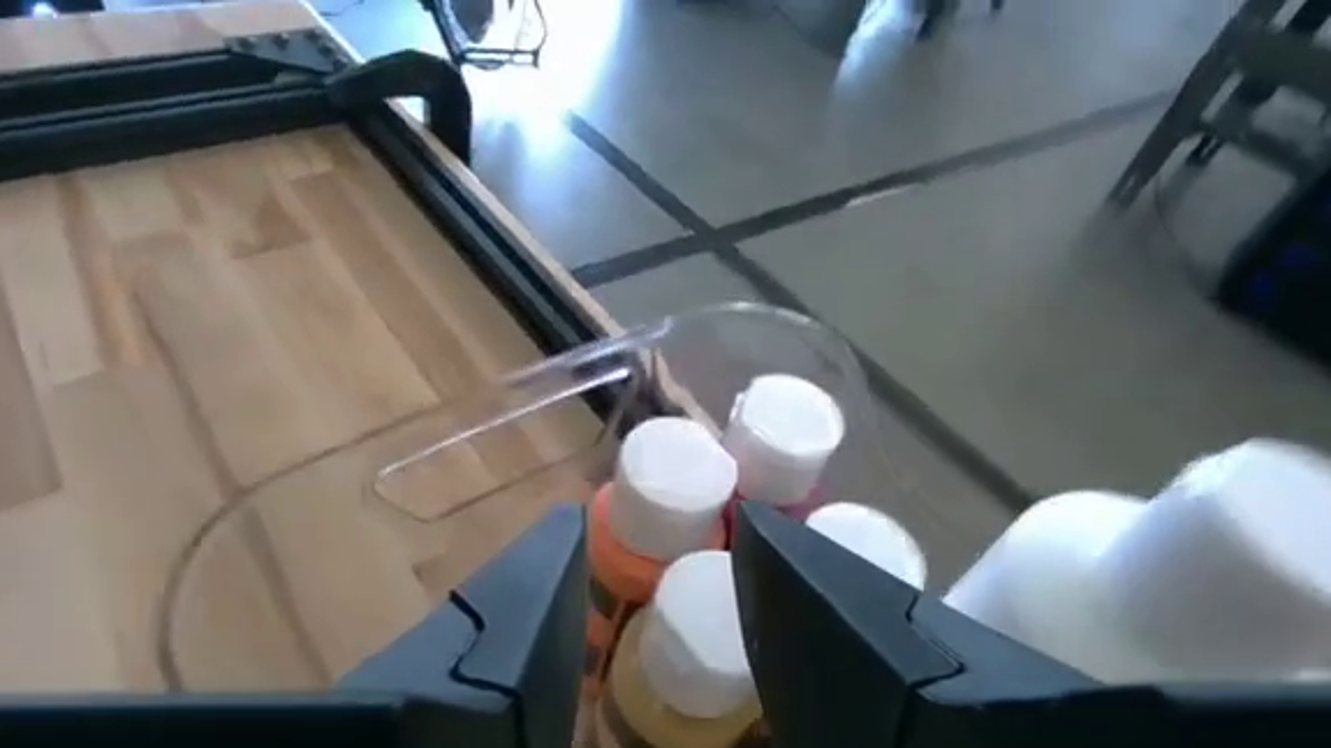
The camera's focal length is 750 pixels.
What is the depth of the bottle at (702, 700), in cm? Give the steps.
Physical size ≈ 3.1 cm
Edge pixels: (614, 663), (751, 720)
Size in the image = sqrt((751 - 614)^2 + (720 - 663)^2) = 148 px
Depth = focal length * physical size / size in the image = 750 * 3.1 / 148 = 15.7 cm
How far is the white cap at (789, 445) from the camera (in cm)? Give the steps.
Physical size ≈ 2.5 cm
Edge pixels: (730, 416), (825, 463)
Size in the image = sqrt((825 - 730)^2 + (463 - 416)^2) = 106 px
Depth = focal length * physical size / size in the image = 750 * 2.5 / 106 = 17.7 cm
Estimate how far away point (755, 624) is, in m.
0.095
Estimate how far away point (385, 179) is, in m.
0.408
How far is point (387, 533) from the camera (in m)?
0.263
